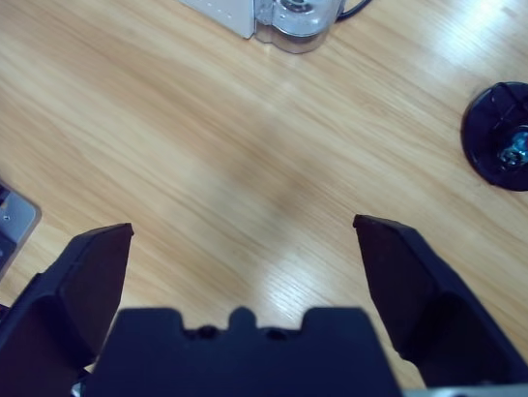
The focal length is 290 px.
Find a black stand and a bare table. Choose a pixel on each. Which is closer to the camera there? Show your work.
Black stand: at (506, 138), depth: about 26.0 cm
Bare table: at (195, 130), depth: about 30.1 cm
Comparison: 26.0 < 30.1
Answer: black stand
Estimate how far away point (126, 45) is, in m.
0.307
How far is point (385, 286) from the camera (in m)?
0.100
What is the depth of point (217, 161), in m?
0.298
